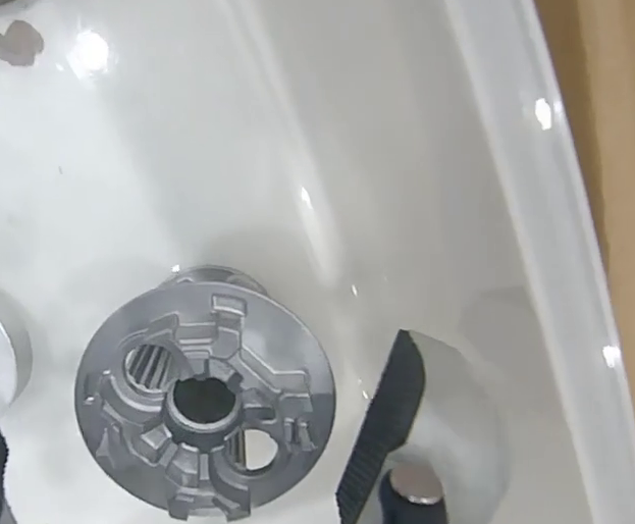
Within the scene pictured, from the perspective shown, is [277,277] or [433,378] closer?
[433,378]

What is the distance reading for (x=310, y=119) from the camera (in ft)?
0.512

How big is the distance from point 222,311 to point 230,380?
16 millimetres

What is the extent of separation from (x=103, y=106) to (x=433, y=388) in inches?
4.85

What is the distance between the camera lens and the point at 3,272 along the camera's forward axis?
0.151m

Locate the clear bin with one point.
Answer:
(516, 201)

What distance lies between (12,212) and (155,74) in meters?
0.064

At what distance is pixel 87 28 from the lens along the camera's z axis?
142 millimetres

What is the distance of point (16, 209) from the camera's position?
14.8 centimetres

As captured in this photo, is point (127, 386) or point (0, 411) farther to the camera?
point (0, 411)

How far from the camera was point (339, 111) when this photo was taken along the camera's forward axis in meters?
0.152

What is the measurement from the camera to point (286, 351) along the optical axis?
0.373 feet

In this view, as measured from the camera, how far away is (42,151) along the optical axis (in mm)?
146

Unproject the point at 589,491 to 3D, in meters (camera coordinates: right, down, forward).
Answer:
(0.054, 0.046, 0.104)

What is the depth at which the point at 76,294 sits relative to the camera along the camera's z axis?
0.158 meters

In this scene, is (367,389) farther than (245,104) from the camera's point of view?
Yes

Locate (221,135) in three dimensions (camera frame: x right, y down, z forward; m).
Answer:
(-0.030, -0.038, 0.155)
